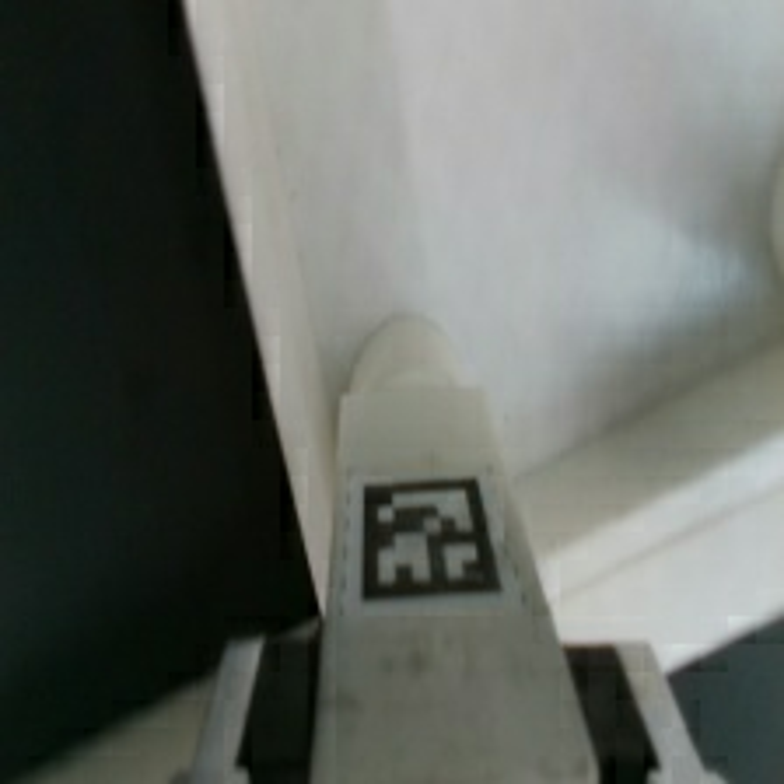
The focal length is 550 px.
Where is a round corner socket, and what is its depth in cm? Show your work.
Position in the image: (407, 348)
Edge pixels: (362, 355), (449, 348)
Apparent span = sqrt((449 - 362)**2 + (355 - 348)**2) = 87 px
Real span ~ 2.2 cm
Depth = focal length * real span / apparent span = 550 * 2.2 / 87 = 13.9 cm
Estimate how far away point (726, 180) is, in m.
0.139
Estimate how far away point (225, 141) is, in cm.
10.7
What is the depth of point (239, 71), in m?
0.120
